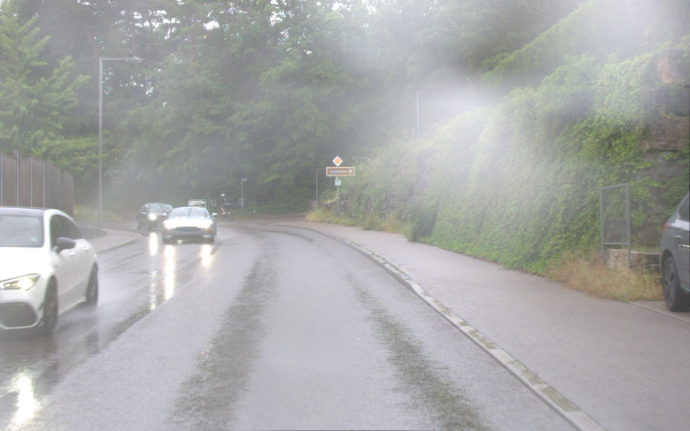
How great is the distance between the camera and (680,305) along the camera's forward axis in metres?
14.3

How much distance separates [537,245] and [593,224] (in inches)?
105

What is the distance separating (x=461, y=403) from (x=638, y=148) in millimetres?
11010

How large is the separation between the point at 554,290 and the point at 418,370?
26.2ft

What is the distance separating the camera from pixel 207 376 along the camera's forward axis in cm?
1061

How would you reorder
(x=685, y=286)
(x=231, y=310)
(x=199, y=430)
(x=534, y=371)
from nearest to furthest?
(x=199, y=430)
(x=534, y=371)
(x=685, y=286)
(x=231, y=310)

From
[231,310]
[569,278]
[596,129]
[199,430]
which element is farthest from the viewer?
[596,129]

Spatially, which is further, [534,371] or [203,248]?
[203,248]

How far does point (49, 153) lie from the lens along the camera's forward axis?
1939 inches

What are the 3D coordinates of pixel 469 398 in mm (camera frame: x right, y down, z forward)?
(960, 1419, 9361)

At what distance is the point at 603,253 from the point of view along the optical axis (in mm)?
18806

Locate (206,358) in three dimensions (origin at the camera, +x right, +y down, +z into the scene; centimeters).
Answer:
(-132, 142, 1196)

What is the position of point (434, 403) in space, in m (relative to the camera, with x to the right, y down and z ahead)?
(0.68, 1.43, 9.20)

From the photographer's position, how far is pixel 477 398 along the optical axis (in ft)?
30.8

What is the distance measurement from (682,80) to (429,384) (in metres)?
10.3

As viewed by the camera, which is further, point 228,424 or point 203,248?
point 203,248

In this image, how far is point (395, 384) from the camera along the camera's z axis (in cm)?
1004

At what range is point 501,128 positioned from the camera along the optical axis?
27.5 metres

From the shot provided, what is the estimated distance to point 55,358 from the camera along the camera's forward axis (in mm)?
13743

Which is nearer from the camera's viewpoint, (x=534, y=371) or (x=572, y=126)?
(x=534, y=371)

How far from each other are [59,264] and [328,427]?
6.83 meters

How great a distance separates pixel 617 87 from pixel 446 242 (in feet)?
40.9

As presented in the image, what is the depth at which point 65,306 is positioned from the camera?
14.1m
